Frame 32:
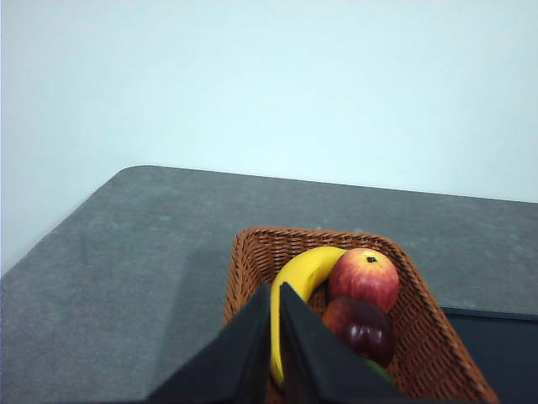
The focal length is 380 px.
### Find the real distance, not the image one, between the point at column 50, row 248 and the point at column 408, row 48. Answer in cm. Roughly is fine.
Approximately 63 cm.

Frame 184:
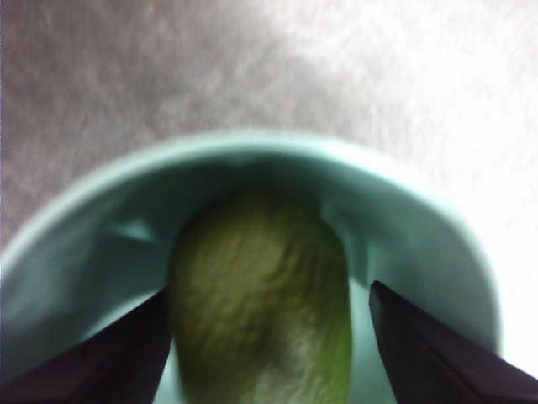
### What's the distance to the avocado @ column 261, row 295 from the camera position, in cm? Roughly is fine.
Approximately 9 cm.

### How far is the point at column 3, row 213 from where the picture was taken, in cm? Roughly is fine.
Approximately 12 cm.

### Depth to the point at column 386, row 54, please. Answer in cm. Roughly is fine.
Approximately 13 cm.

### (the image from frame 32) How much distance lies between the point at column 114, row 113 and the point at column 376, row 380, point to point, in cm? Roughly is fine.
Approximately 73 cm.

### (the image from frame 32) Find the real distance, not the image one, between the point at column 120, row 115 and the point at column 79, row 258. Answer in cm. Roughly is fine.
Approximately 34 cm.

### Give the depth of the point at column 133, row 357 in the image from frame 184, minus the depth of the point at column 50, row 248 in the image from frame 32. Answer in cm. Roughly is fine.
-38 cm.

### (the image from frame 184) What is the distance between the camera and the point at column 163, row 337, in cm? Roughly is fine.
Approximately 11 cm.

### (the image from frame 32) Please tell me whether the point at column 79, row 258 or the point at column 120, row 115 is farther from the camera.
The point at column 120, row 115.

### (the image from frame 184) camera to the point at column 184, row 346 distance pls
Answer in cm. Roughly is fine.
Approximately 9 cm.

